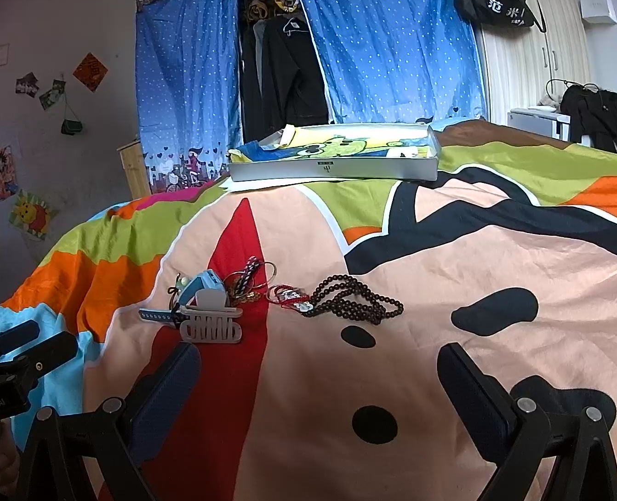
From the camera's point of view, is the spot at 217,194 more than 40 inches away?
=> No.
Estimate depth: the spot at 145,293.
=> 35.4 centimetres.
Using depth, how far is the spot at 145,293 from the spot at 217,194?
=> 21.5 centimetres.
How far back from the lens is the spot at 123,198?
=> 213.1 centimetres.
